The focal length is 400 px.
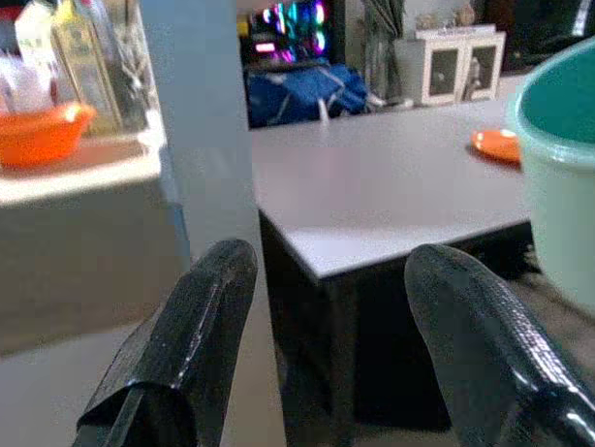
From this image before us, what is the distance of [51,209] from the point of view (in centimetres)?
37.6

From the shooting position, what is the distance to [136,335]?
67 mm

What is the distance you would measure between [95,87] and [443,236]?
0.580 metres

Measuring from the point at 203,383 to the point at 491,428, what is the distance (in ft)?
0.157

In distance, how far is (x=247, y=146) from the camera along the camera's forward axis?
0.429m

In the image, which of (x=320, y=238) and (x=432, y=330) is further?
(x=320, y=238)

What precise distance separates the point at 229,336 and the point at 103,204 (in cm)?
36.3

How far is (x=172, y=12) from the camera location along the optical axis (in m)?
0.350

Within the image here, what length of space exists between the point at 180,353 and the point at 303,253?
1.131 feet

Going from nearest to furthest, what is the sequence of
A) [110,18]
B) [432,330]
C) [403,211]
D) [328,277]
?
[432,330] < [328,277] < [403,211] < [110,18]

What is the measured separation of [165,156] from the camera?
0.398 metres

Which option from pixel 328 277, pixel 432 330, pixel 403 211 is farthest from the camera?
pixel 403 211

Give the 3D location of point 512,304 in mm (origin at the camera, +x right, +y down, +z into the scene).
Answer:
(37, 14, 67)

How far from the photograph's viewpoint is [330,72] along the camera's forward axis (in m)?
1.096

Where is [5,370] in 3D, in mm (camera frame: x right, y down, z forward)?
(-322, 162, 435)

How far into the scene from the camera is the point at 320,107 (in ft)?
3.305

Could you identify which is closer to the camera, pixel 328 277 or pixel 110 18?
pixel 328 277

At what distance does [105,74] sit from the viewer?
644mm

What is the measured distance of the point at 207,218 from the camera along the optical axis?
0.446 meters

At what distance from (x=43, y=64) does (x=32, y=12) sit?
0.101 meters

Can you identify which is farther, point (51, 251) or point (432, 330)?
point (51, 251)

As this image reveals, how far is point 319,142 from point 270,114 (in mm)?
249

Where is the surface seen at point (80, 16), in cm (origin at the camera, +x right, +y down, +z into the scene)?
(-32.9, -31.4, 60.0)
